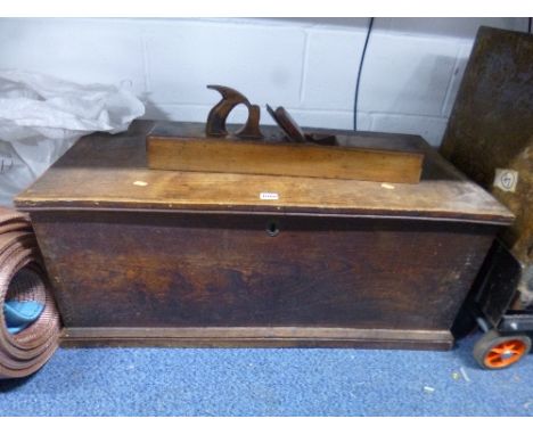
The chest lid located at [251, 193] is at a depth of 120.6 cm.
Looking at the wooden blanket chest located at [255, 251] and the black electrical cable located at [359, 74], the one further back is the black electrical cable.
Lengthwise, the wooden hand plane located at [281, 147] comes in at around 58.1 cm.
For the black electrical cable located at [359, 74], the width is 0.6 cm.
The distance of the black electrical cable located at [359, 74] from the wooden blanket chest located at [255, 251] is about 62.4 cm.
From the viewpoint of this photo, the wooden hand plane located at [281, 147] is 125.2 cm away.
